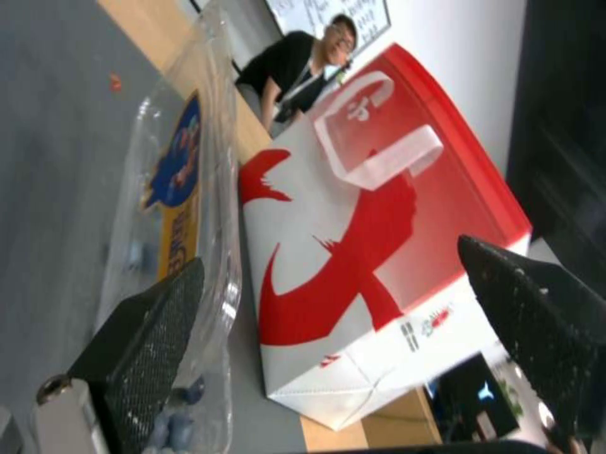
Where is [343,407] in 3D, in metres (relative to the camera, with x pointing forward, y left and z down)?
(0.395, -0.055, 0.166)

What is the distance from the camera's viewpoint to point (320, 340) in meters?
0.320

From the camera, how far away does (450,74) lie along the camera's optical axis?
3.202 m

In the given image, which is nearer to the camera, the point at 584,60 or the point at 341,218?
the point at 341,218

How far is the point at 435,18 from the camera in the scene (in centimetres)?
287.9

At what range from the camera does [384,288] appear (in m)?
0.306

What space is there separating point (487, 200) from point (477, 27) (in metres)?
3.472

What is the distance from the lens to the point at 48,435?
0.207ft

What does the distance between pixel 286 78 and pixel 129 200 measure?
176.8 cm

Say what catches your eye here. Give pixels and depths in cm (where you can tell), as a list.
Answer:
- labelled lid (179, 190)
- takeout bag (353, 265): 32.6 cm

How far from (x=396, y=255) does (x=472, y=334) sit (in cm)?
14.8

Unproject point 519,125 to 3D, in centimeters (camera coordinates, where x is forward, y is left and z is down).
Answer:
(369.2, -264.9, -100.7)

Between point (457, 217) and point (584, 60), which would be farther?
point (584, 60)

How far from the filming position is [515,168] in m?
4.048

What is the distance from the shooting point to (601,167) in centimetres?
331.2

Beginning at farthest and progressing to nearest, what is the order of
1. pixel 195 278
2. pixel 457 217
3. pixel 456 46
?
1. pixel 456 46
2. pixel 457 217
3. pixel 195 278

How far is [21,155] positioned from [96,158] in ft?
0.185

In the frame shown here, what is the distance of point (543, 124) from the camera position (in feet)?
11.927
